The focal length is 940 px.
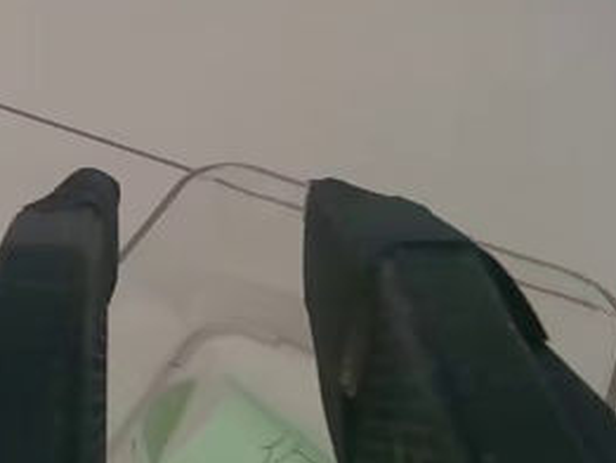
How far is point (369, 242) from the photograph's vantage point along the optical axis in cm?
7.9

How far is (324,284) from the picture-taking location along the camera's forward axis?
8.7cm

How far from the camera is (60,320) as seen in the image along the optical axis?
68mm

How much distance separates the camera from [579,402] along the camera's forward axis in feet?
0.227

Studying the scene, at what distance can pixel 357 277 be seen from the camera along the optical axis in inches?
3.10

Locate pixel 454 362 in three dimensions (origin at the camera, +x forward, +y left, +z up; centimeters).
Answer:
(6.9, -1.0, -0.9)

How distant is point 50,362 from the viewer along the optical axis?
2.55 inches

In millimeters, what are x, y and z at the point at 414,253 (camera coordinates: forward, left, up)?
(78, -8, -2)

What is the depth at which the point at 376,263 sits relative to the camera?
7.7 centimetres

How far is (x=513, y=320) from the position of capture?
0.242 feet

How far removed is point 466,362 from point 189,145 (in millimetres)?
277

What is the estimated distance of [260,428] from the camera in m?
0.243

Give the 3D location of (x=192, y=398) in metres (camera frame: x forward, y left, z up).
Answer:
(0.250, 0.031, -0.044)
